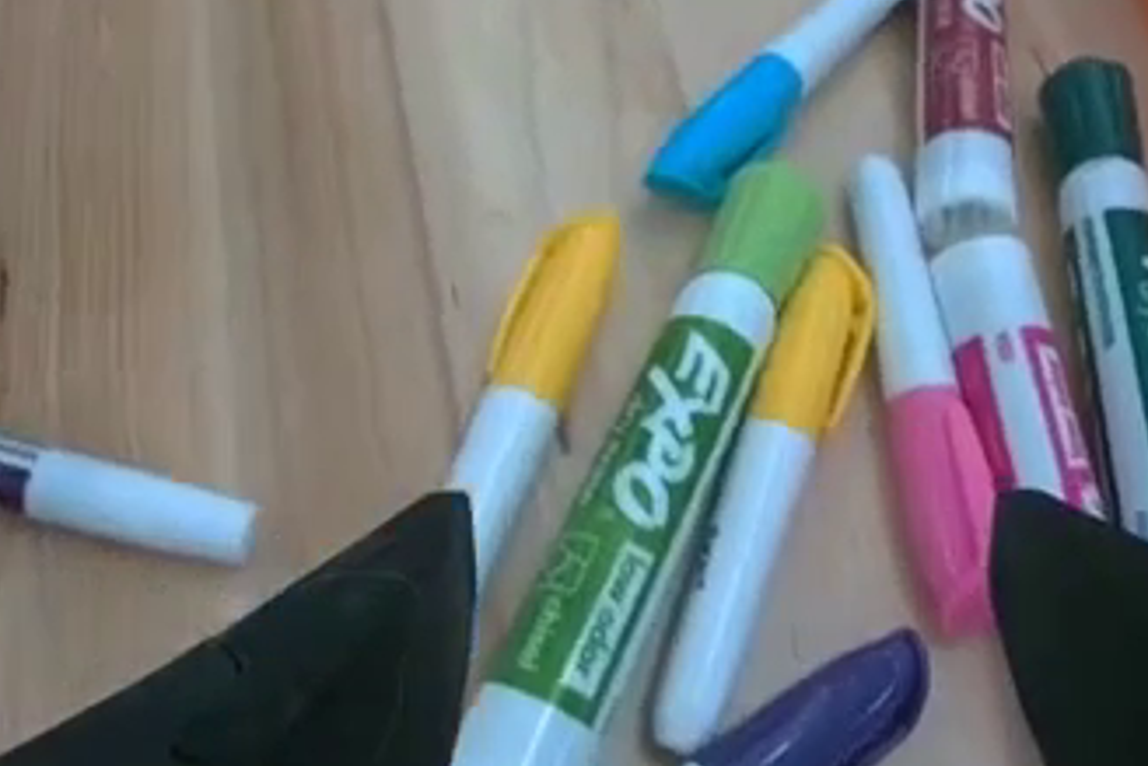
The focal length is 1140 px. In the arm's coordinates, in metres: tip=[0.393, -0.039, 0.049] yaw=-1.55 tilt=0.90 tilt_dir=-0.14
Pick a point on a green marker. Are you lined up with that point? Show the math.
Green marker: at (530, 736)
Going straight down, the gripper lands at: (632, 653)
Error right in the picture: about -0.013 m
Error up in the picture: about -0.011 m
Picture right, in the arm's axes = (cos(yaw), sin(yaw)) = (cos(-1.55), sin(-1.55)) = (0.021, -1.000)
Picture up, in the arm's axes = (-sin(yaw), cos(yaw)) = (1.000, 0.021)
Move = error right * picture right + error up * picture up = -0.013 * (0.021, -1.000) + (-0.011) * (1.000, 0.021) = (-0.011, 0.013) m
Target = tip + move = (0.393, -0.039) + (-0.011, 0.013) = (0.382, -0.026) m
Distance to move = sqrt((-0.011)^2 + 0.013^2) = 0.017 m
Lined up (within 0.02 m)? 0.017 < 0.02, so yes
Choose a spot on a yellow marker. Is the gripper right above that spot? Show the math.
Yellow marker: at (561, 295)
Going straight down, the gripper lands at: (632, 653)
Error right in the picture: about -0.010 m
Error up in the picture: about 0.058 m
Picture right, in the arm's axes = (cos(yaw), sin(yaw)) = (cos(-1.55), sin(-1.55)) = (0.021, -1.000)
Picture up, in the arm's axes = (-sin(yaw), cos(yaw)) = (1.000, 0.021)
Move = error right * picture right + error up * picture up = -0.010 * (0.021, -1.000) + 0.058 * (1.000, 0.021) = (0.058, 0.011) m
Target = tip + move = (0.393, -0.039) + (0.058, 0.011) = (0.451, -0.028) m
Distance to move = sqrt(0.058^2 + 0.011^2) = 0.059 m
Lined up (within 0.02 m)? 0.059 >= 0.02, so no
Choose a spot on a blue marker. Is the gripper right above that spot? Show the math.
Blue marker: at (733, 134)
Going straight down, the gripper lands at: (632, 653)
Error right in the picture: about 0.020 m
Error up in the picture: about 0.096 m
Picture right, in the arm's axes = (cos(yaw), sin(yaw)) = (cos(-1.55), sin(-1.55)) = (0.021, -1.000)
Picture up, in the arm's axes = (-sin(yaw), cos(yaw)) = (1.000, 0.021)
Move = error right * picture right + error up * picture up = 0.020 * (0.021, -1.000) + 0.096 * (1.000, 0.021) = (0.096, -0.018) m
Target = tip + move = (0.393, -0.039) + (0.096, -0.018) = (0.489, -0.057) m
Distance to move = sqrt(0.096^2 + (-0.018)^2) = 0.098 m
Lined up (within 0.02 m)? 0.098 >= 0.02, so no
